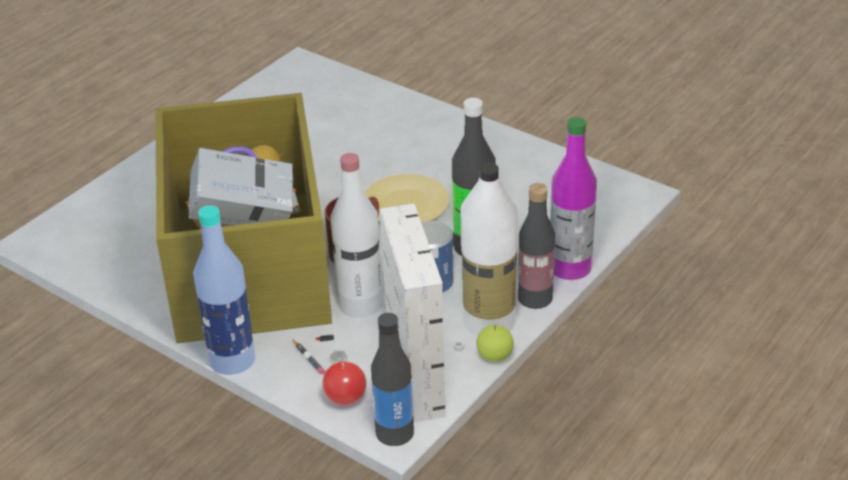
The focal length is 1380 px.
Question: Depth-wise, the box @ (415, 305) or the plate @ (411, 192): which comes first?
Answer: the box

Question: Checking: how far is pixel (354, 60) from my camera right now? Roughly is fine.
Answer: 4.2 m

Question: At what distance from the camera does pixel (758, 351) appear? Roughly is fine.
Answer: 3.2 m

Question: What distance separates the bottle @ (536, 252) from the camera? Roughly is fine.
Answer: 2.2 m

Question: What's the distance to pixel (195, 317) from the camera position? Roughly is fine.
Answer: 2.2 m

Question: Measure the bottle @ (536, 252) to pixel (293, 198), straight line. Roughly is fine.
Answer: 0.4 m

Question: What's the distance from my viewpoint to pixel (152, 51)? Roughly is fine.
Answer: 4.3 m

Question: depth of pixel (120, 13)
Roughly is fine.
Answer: 4.5 m

